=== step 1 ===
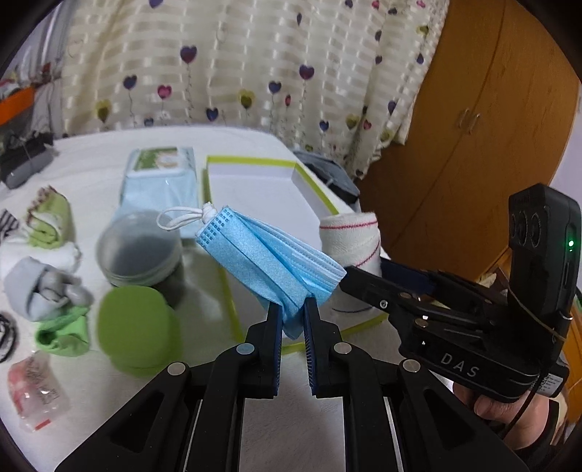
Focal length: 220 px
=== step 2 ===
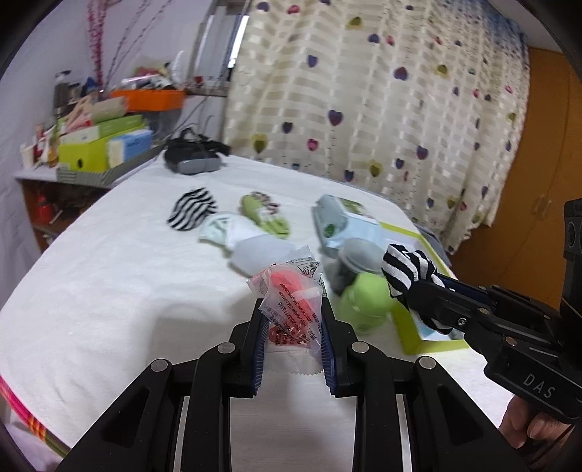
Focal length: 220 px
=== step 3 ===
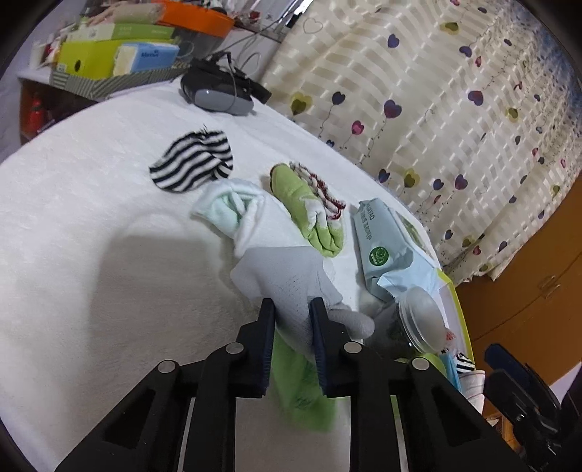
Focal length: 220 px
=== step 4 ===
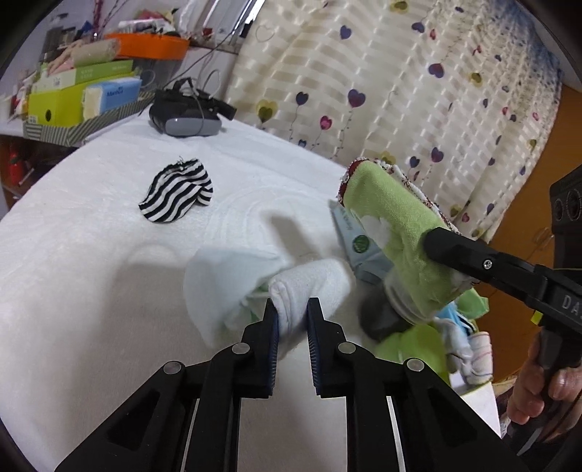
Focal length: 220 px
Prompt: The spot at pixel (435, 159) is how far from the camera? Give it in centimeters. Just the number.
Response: 75

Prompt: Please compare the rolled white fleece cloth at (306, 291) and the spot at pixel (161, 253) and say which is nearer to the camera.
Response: rolled white fleece cloth at (306, 291)

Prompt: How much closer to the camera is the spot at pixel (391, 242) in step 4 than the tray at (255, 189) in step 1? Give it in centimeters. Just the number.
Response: 19

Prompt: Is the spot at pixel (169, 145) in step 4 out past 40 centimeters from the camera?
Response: Nope

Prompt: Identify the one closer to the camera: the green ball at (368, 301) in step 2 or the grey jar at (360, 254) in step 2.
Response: green ball

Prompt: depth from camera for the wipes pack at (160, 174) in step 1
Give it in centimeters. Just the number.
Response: 18

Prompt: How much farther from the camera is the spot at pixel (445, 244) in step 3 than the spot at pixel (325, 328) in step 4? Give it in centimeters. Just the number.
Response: 76

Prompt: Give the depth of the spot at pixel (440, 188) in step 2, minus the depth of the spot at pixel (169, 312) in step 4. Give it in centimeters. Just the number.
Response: 72

